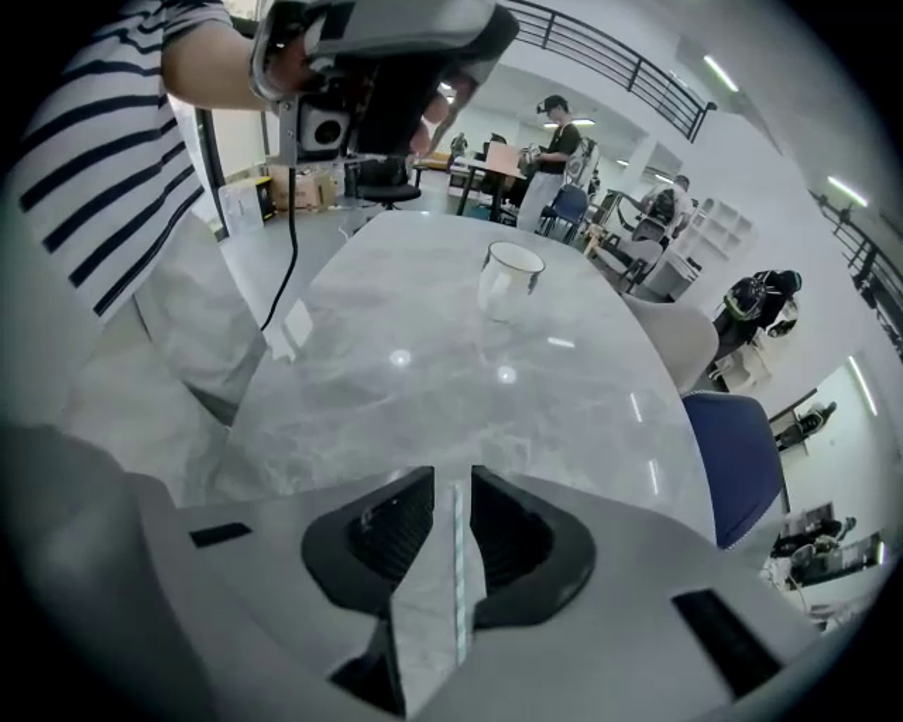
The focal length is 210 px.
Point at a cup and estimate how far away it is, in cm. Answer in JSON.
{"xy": [512, 270], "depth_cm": 22.6}
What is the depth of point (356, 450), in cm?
17.4
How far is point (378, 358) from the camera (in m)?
0.23
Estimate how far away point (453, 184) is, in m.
3.10
